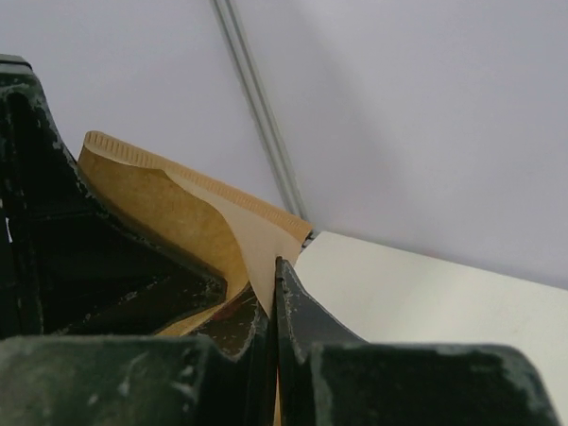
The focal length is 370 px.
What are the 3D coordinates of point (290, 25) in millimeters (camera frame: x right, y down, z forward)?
(11, -309, 609)

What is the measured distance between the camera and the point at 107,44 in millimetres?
545

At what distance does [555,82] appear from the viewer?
42.3 centimetres

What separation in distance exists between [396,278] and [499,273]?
169 mm

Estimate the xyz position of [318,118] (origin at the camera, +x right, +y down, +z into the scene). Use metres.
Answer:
(0.065, -0.175, 0.688)

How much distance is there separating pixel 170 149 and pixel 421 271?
19.51 inches

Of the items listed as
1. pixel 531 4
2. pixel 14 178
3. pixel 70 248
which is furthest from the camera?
pixel 531 4

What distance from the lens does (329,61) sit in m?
0.602

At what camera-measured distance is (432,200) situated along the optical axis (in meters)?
0.627

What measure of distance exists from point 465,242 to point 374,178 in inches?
7.52

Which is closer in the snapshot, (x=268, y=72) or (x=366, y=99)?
(x=366, y=99)

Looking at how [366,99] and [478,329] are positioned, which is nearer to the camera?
[478,329]

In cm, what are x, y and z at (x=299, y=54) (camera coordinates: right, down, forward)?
(2.6, -27.0, 63.2)

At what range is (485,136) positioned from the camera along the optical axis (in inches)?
20.07

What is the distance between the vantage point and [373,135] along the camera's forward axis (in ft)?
2.063

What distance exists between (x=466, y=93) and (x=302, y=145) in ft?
1.100

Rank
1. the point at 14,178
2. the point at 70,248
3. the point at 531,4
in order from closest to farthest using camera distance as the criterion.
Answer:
1. the point at 14,178
2. the point at 70,248
3. the point at 531,4

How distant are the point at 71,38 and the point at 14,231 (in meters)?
0.529

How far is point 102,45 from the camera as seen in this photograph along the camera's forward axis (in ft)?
1.770

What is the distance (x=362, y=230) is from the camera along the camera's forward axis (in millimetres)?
788

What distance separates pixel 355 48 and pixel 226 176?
1.098 feet

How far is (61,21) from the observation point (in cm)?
49.9

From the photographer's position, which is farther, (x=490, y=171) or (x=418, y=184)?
(x=418, y=184)
